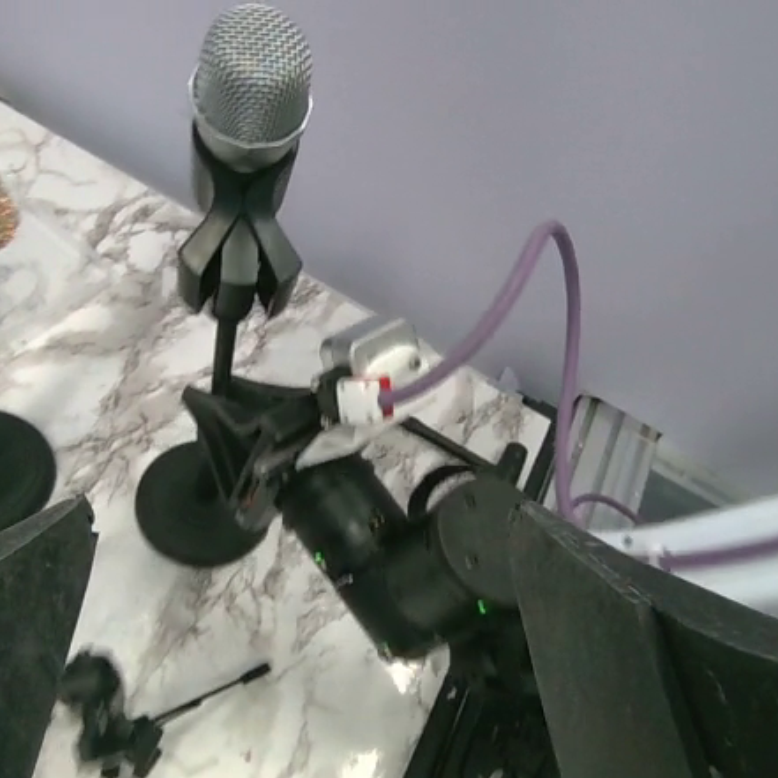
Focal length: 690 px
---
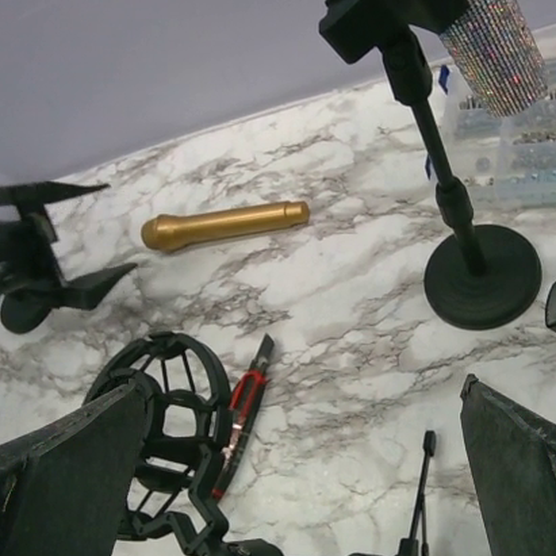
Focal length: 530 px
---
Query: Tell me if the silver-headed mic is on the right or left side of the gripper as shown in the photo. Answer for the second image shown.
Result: Right.
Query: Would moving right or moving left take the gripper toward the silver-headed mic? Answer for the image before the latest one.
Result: Left.
